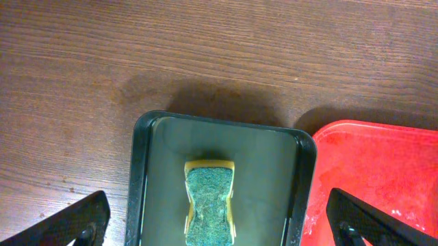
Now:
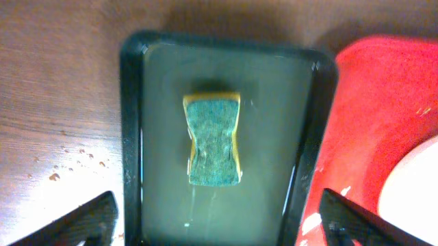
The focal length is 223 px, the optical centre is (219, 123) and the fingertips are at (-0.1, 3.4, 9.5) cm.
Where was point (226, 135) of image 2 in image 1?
[222, 199]
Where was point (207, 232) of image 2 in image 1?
out of view
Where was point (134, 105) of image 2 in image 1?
[141, 170]
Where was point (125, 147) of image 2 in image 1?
[129, 209]
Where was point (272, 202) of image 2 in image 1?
out of view
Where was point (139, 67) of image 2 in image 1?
[148, 137]
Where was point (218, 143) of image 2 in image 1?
[214, 207]
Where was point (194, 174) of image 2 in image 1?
[191, 235]
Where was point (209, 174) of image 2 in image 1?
[205, 236]
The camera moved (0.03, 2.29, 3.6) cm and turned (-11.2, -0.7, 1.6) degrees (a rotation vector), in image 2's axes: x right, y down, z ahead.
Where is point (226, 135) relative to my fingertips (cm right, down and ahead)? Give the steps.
In image 1: (222, 199)
Lens distortion: small
Corrected for the turn = (222, 199) rotated by (11.2, 0.7, -1.6) degrees = (226, 153)
Disparity in y = 153 - 135 = 18 px
Pixels from centre = 153 - 123 = 30 px
Depth = (focal length * move down - pixels from centre * move ahead) / disparity = (223 * 2.29 - 30 * 3.6) / 18 = (510.67 - 108) / 18 = 402.67 / 18 = 22.4 cm
Right of the camera = (x - centre x) * depth / focal length = (226 - 219) * 22.4 / 223 = 0.7 cm
Down from the camera = (y - centre y) * depth / focal length = (135 - 123) * 22.4 / 223 = 1.2 cm
From the fingertips = (right, down, depth) - fingertips = (0.7, 1.2, 22.4) - (-0.1, 3.4, 9.5) = (0.8, -2.2, 12.9) cm
If I closed now, would that point be between the fingertips? no
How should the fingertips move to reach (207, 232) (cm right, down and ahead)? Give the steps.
In image 1: out of view, so can't triangulate
Estimated depth: about 28.3 cm
Right of the camera: about -1.6 cm
Down from the camera: about 14.0 cm
From the fingertips = (right, down, depth) - fingertips = (-1.6, 14.0, 28.3) - (-0.1, 3.4, 9.5) = (-1.5, 10.6, 18.8) cm
If I closed now, would that point be between the fingertips? no
